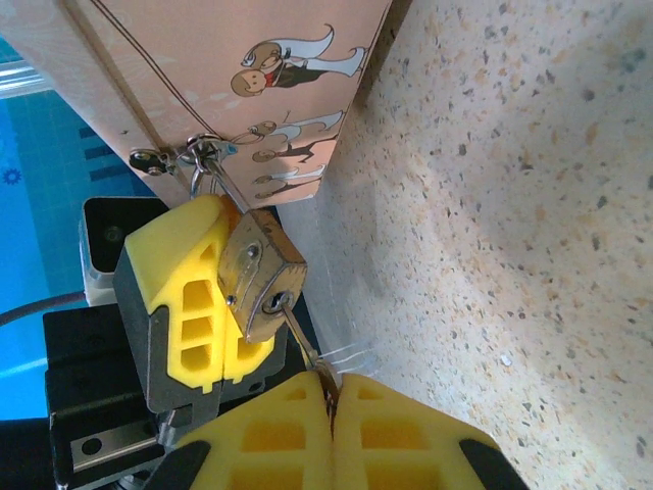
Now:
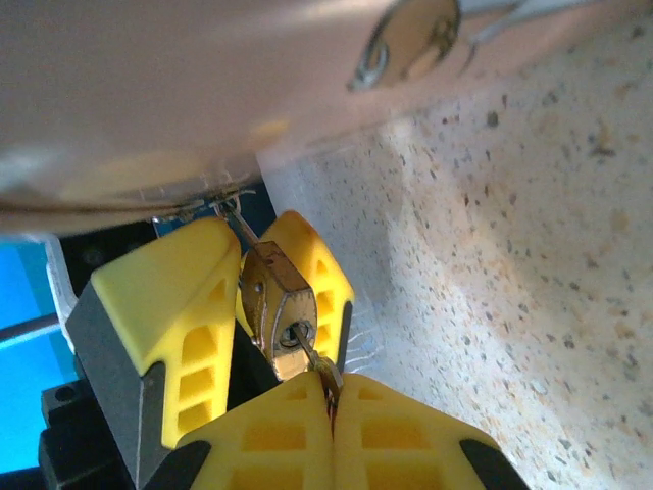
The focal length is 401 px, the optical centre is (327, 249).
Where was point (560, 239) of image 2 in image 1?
[509, 232]
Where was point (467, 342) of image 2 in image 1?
[454, 336]
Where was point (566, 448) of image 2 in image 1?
[528, 410]
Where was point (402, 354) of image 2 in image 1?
[403, 366]
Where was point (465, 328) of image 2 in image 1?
[452, 323]
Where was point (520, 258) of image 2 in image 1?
[486, 253]
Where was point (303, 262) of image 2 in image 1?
moved
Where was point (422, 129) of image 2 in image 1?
[416, 160]
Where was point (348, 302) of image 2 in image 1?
moved
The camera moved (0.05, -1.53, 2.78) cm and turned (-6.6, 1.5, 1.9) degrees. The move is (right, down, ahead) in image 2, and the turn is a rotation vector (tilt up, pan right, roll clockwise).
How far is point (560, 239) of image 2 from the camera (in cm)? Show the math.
Match in image 1: (509, 232)
Lens distortion: small
With the camera's turn undone = (509, 232) rotated by (6.6, -1.5, -1.9) degrees = (497, 180)
Disparity in x = 497 − 560 = -63 px
Pixels from centre = 497 − 327 = 170 px
Depth = (focal length × move right − pixels from centre × move ahead) ÷ disparity = (401 × 0.05 − 170 × 2.78) ÷ (-63) = (20.05 − 472.6) ÷ (-63) = -452.55 ÷ (-63) = 7.2 cm
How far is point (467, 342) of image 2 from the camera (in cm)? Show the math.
Match in image 1: (454, 336)
Lens distortion: small
With the camera's turn undone = (454, 336) rotated by (6.6, -1.5, -1.9) degrees = (442, 284)
Disparity in y = 284 − 342 = -58 px
Pixels from centre = 284 − 249 = 35 px
Depth = (focal length × move down − pixels from centre × move ahead) ÷ disparity = (401 × (-1.53) − 35 × 2.78) ÷ (-58) = (-613.53 − 97.3) ÷ (-58) = -710.83 ÷ (-58) = 12.3 cm
